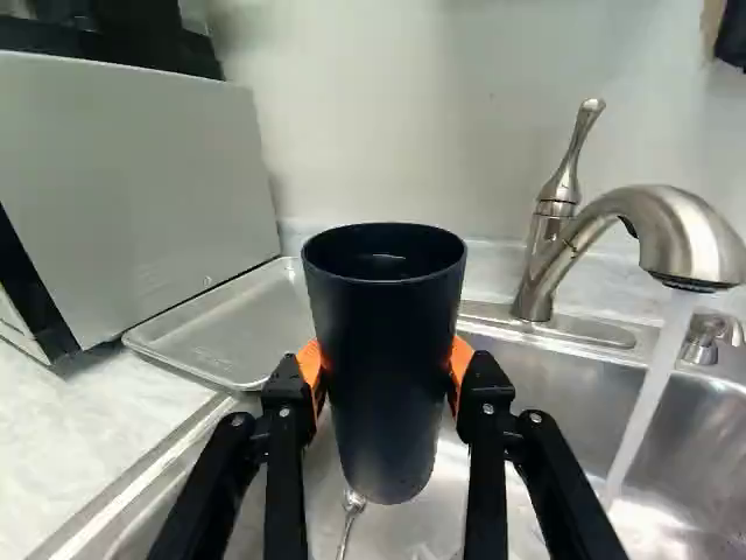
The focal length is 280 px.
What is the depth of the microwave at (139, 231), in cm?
33.8
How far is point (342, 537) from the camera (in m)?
0.35
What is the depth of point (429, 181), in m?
0.48
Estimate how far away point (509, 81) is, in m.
0.39
